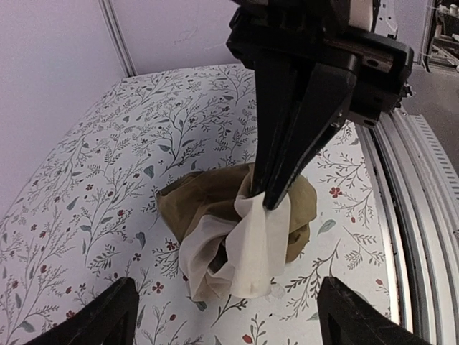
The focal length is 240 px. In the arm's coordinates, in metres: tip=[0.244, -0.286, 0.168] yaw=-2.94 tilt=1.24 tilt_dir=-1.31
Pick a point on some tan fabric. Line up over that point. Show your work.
Tan fabric: pixel (181, 215)
Where the gripper would land: (254, 334)
Gap right in the image ≈ -0.085 m
Gap up in the image ≈ 0.147 m
Image right, in the arm's axes = (cos(yaw), sin(yaw)) = (cos(-2.94), sin(-2.94)) = (-0.980, -0.200)
Image up, in the arm's axes = (-sin(yaw), cos(yaw)) = (0.200, -0.980)
Move = gap right × image right + gap up × image up = -0.085 × (-0.980, -0.200) + 0.147 × (0.200, -0.980) = (0.113, -0.127) m
Goal = tip + move = (0.244, -0.286) + (0.113, -0.127) = (0.357, -0.413) m
Length of the move = √(0.113² + (-0.127)²) = 0.170 m
Lined up to begin with (within 0.02 m)? 0.170 ≥ 0.02, so no
